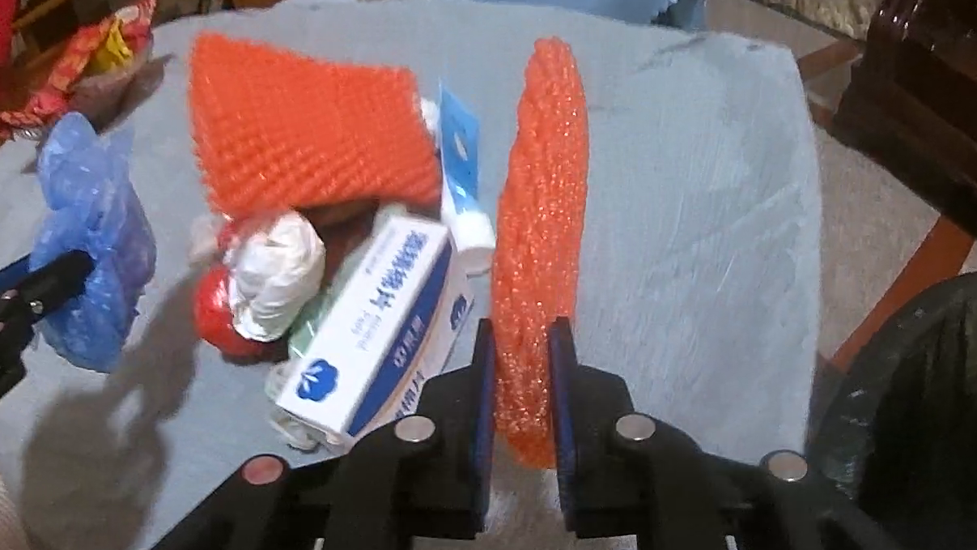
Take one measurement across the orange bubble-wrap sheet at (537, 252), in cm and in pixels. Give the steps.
Real size ~ 2.1 cm
Opposite edges: (496, 248), (578, 256)
Size in the image = sqrt((578 - 496)**2 + (256 - 248)**2) = 82 px
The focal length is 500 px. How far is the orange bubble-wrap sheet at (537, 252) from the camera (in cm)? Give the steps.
Distance from the camera = focal length * real size / size in the image = 500 * 2.1 / 82 = 12.8 cm
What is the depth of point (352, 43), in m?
0.54
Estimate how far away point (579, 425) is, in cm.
8.0
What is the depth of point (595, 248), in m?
0.27
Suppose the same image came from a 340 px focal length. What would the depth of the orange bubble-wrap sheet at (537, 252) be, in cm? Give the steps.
Distance from the camera = focal length * real size / size in the image = 340 * 2.1 / 82 = 8.7 cm
